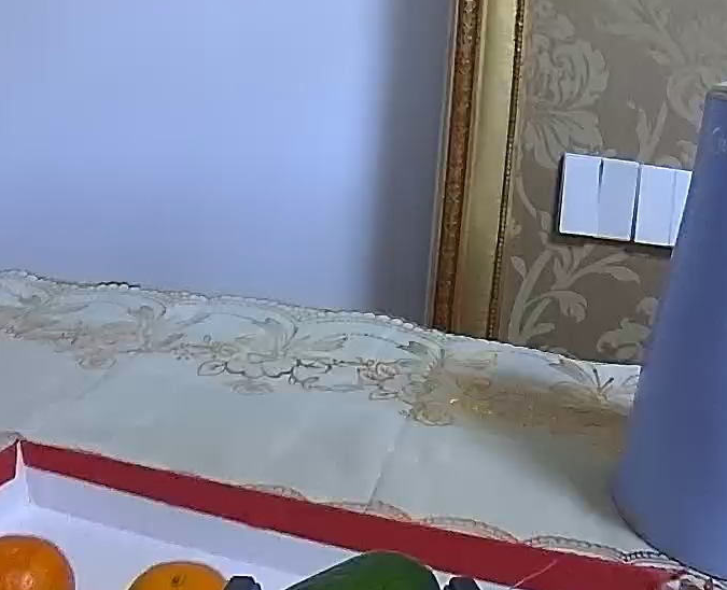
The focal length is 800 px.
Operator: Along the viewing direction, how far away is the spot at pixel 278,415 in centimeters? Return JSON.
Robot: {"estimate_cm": 49.0}
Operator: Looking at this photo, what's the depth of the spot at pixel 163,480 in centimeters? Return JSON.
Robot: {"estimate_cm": 34.5}
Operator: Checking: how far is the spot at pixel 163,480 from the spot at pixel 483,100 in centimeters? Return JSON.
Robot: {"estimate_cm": 60.8}
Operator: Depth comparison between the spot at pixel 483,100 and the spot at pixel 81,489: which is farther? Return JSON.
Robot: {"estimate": "spot at pixel 483,100"}
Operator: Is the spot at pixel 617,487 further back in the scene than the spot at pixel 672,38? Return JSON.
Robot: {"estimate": false}
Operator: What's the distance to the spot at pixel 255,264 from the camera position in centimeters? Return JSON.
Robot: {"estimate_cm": 100.7}
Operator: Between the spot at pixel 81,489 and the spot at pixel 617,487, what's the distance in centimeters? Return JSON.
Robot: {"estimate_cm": 27.9}
